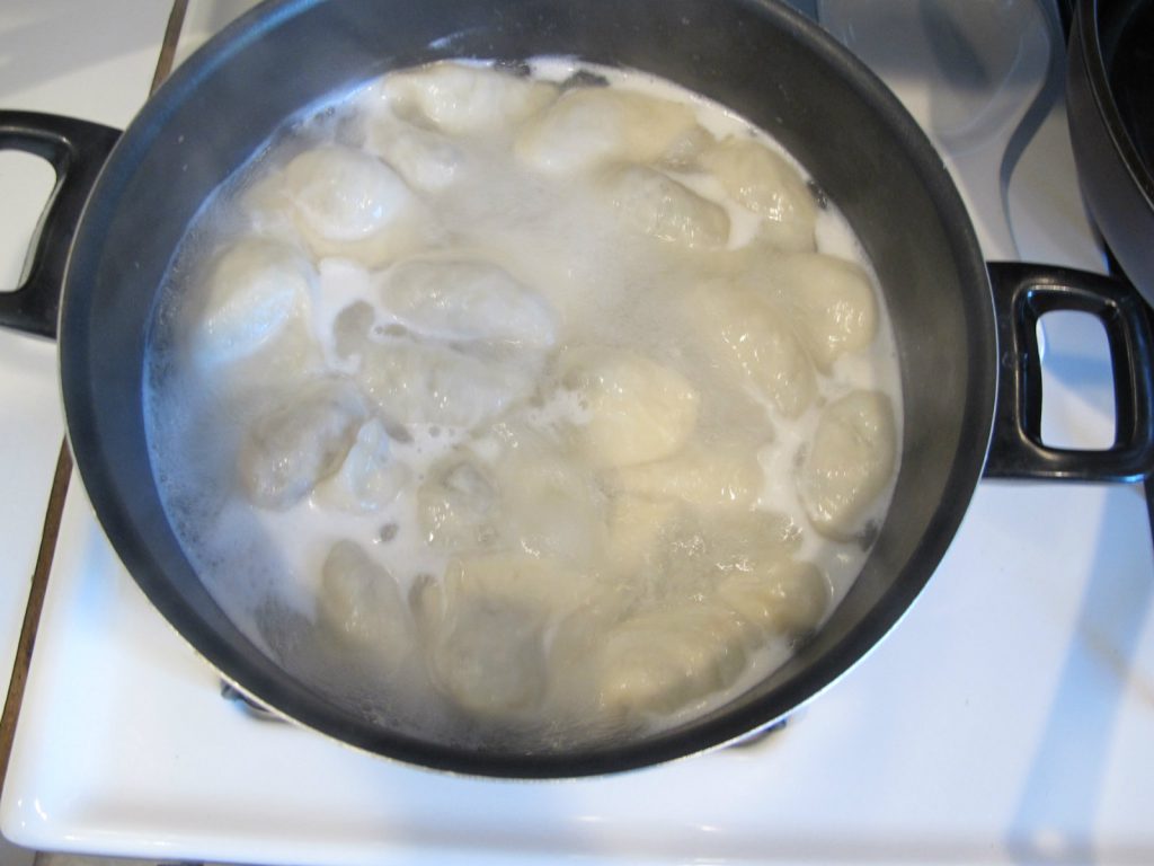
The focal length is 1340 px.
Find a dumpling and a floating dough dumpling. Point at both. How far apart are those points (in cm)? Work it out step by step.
Dumpling: pixel (465, 302), depth ~ 45.5 cm
Floating dough dumpling: pixel (603, 129), depth ~ 48.4 cm
Offset in the image plane ~ 8.1 cm
Depth offset = 48.4 - 45.5 = 2.9 cm
Distance = sqrt(offset in the image plane**2 + depth offset**2) = sqrt(8.1**2 + 2.9**2) = 8.6 cm
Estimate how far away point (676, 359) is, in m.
0.467
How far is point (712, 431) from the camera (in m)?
0.459
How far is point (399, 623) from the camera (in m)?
0.423
